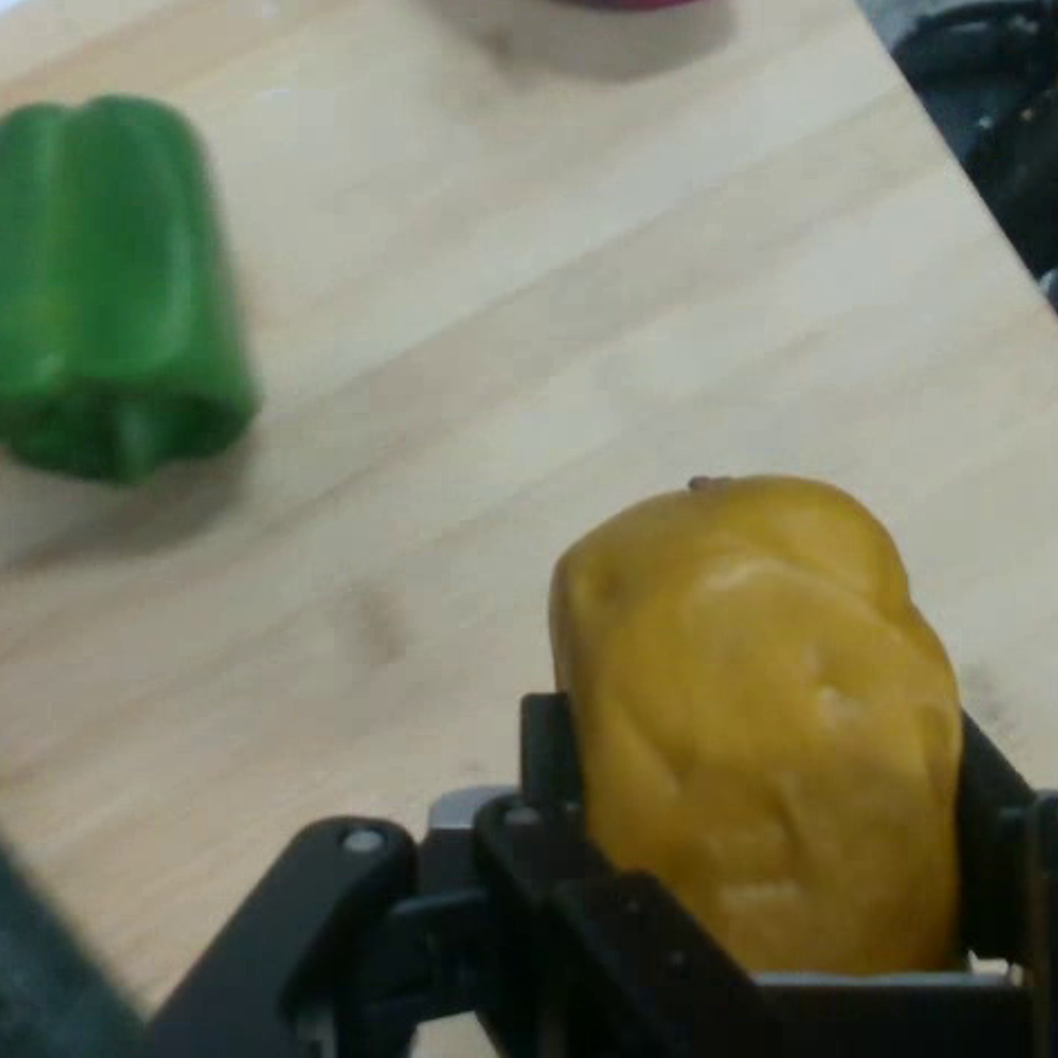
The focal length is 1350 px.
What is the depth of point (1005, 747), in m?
0.346
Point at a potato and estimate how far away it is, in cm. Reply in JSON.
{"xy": [763, 725], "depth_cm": 14.7}
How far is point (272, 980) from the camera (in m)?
0.109
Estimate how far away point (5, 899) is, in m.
0.316
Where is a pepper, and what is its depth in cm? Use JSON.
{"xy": [95, 288], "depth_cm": 30.3}
